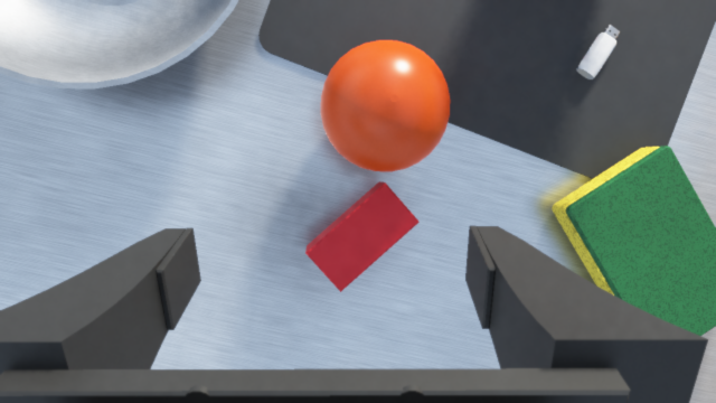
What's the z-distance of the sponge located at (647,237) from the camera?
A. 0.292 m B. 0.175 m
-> A
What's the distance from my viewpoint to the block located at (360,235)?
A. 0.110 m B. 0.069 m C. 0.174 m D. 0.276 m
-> D
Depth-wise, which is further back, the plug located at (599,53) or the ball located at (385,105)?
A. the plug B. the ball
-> A
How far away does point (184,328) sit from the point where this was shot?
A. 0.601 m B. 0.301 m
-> B
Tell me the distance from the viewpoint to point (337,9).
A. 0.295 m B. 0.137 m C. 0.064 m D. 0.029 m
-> A
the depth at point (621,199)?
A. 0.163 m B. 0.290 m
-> B
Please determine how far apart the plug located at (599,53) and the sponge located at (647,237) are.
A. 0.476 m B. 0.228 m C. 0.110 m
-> C
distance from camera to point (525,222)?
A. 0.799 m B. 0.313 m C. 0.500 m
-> B
